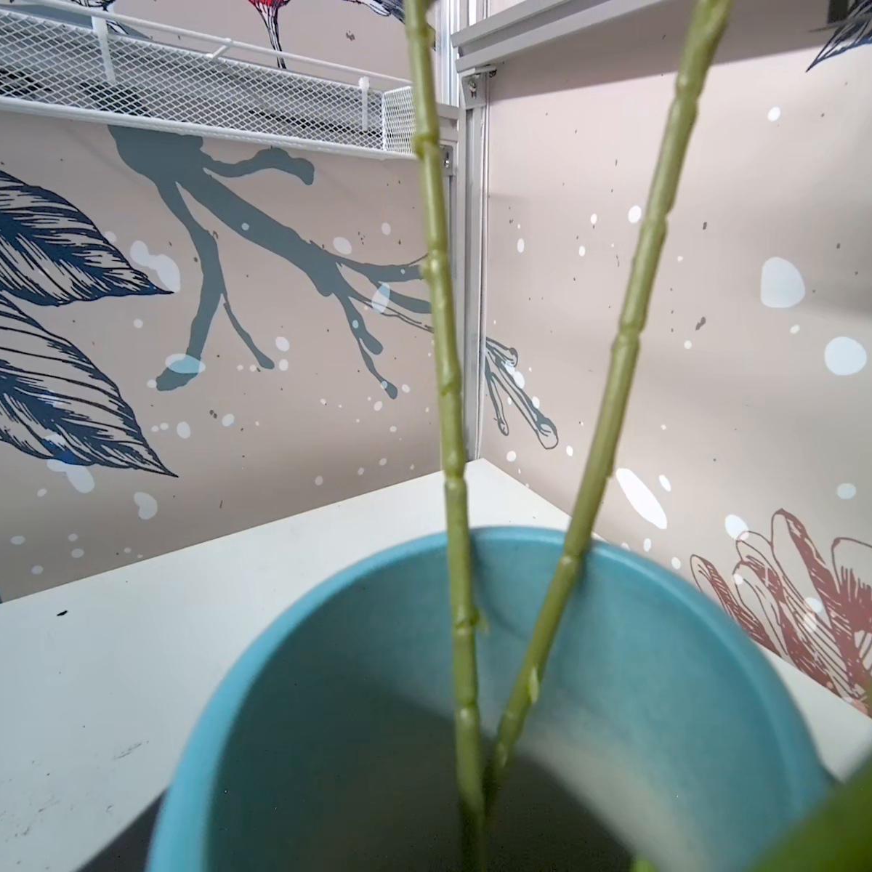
Input: how far is the hand from the matte blue vase at (666, 764) at the finger tips
In millimetres, please. Number only.
Output: 33
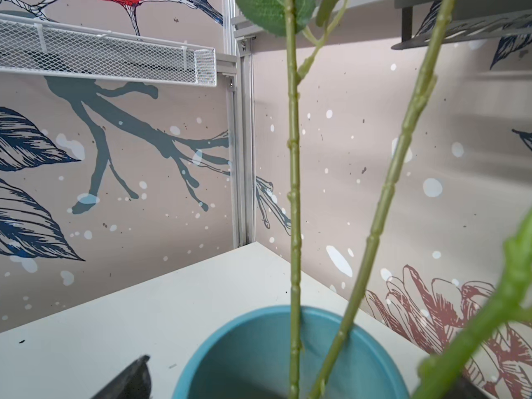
Input: how far is the hand from the red flower at (520, 365) at the finger tips
In millimetres, please. Number only.
Output: 358
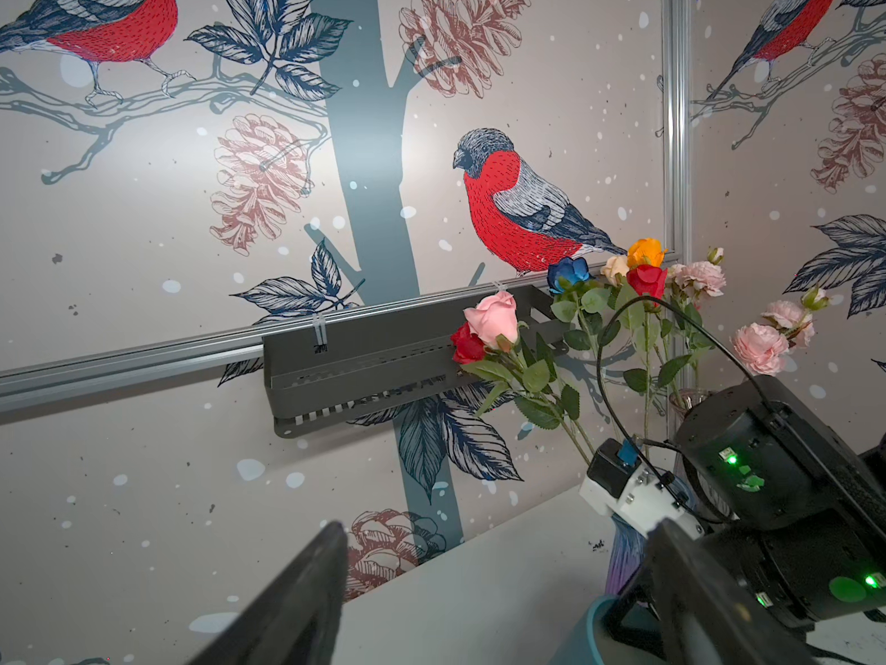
Input: how far is the hand from the close pink rose at (493, 319) at the finger tips
In millimetres, please. Number only.
Output: 307
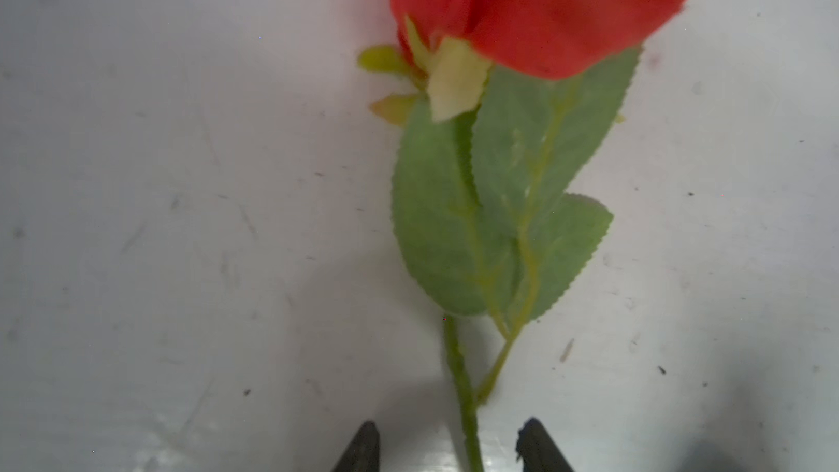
Input: how far is the hand from the red rose at (548, 1) at the finger tips
In millimetres, please. Number only.
Output: 96
